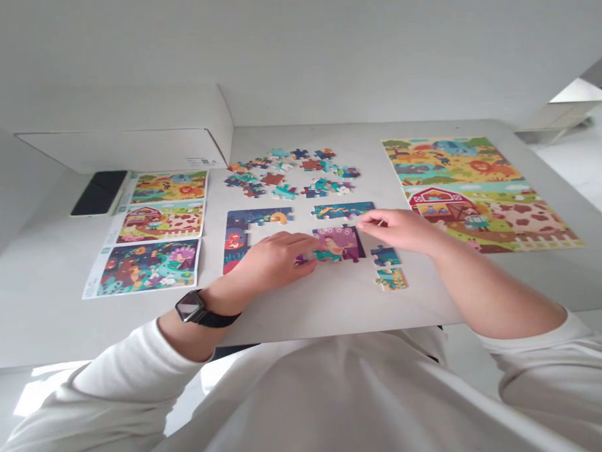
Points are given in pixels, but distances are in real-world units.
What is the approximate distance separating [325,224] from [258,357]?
1.165 feet

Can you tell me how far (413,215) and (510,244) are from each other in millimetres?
276

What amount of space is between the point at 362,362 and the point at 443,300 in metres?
0.178

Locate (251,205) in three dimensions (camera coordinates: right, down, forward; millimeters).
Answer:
(-107, -58, 464)

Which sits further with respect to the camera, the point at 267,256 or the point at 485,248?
the point at 485,248

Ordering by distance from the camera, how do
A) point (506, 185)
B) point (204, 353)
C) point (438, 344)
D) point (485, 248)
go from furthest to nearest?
point (506, 185), point (438, 344), point (485, 248), point (204, 353)

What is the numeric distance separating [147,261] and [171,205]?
0.542 feet

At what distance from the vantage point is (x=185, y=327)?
25.2 centimetres

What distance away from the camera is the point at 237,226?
43.3 centimetres

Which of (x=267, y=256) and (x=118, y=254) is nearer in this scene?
(x=267, y=256)

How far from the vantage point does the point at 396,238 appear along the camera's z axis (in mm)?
299

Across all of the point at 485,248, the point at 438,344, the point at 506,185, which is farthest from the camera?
the point at 506,185

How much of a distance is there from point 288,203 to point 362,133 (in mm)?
387

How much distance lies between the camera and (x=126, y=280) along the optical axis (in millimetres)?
378

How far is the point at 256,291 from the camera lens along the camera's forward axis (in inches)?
11.12

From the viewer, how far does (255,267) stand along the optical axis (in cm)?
28.5

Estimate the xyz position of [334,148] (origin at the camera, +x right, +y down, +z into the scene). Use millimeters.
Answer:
(93, -277, 574)

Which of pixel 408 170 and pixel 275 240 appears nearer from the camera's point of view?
pixel 275 240

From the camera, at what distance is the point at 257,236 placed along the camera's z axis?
0.417 meters

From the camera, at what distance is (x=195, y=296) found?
0.270m

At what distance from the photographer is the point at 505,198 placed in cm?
46.3

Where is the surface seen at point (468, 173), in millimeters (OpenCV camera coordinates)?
(425, -175, 510)

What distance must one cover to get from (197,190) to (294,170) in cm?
23.3
